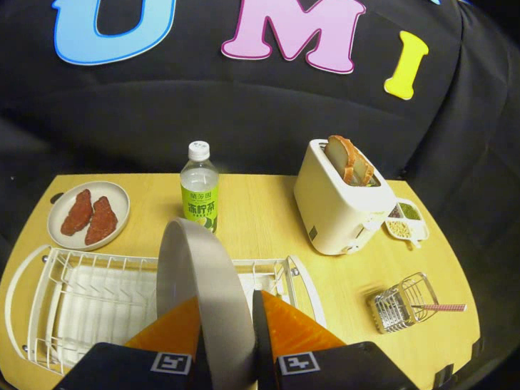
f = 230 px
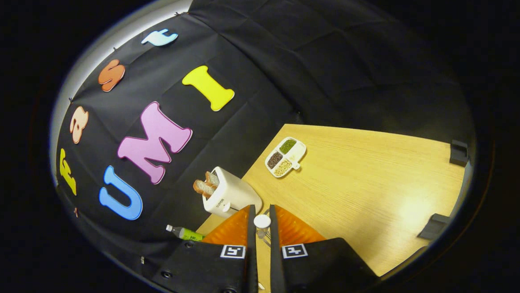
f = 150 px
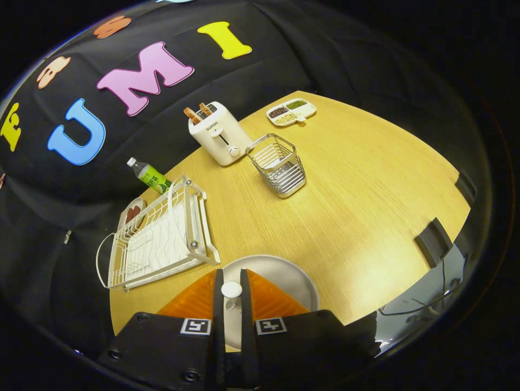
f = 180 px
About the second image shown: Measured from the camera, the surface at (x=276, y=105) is 82.6 cm away.
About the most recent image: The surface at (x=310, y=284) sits 21.7 cm from the camera.
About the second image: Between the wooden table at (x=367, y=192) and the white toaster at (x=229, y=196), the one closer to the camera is the wooden table.
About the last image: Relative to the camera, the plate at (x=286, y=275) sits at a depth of 24.9 cm.
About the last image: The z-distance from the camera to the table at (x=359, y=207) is 26.6 cm.
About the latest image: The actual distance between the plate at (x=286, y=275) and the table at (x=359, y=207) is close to 17.4 cm.
